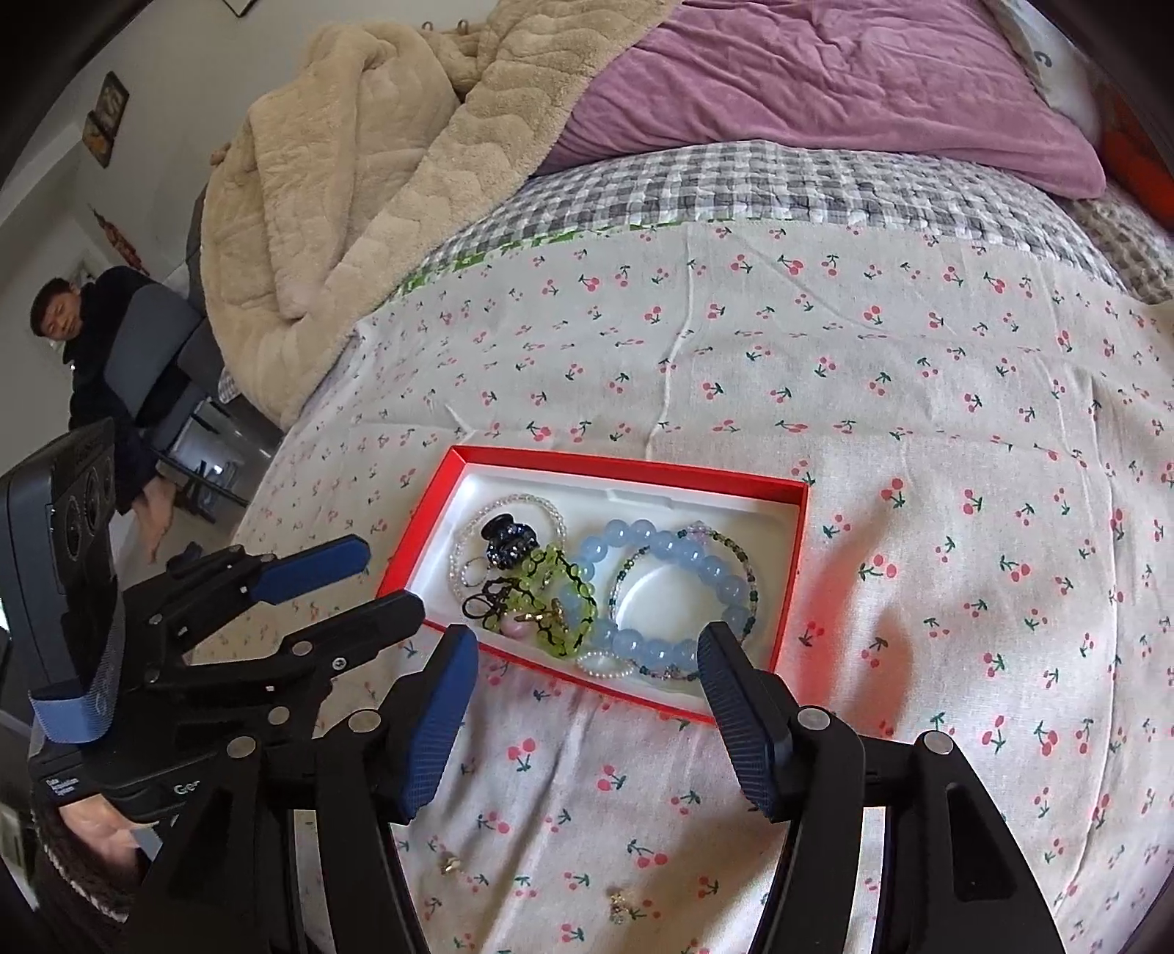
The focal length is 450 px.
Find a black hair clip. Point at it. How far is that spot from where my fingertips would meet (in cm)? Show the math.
Where the fingertips would meet: at (592, 640), depth ≈ 12.9 cm
Black hair clip: at (507, 544), depth ≈ 19.8 cm
Forward = object depth − fingertip depth = 19.8 − 12.9 = 6.9 cm
Right of the fingertips ≈ -3.7 cm
Down from the fingertips ≈ -2.4 cm
Total distance = √(forward² + right² + down²) = √(6.9² + (-3.7)² + (-2.4)²) = 8.2 cm
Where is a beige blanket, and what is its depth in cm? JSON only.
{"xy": [353, 184], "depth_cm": 50.5}
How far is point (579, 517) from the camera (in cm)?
20.5
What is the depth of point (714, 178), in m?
0.30
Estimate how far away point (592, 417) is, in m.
0.28
